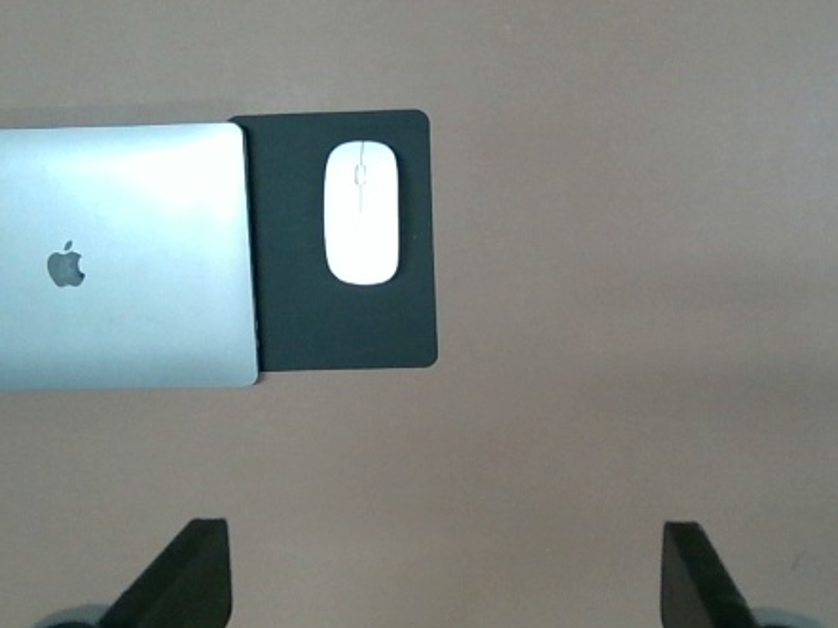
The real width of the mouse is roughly 0.057 metres.
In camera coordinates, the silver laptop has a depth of 0.586 metres.
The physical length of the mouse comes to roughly 0.114 metres.
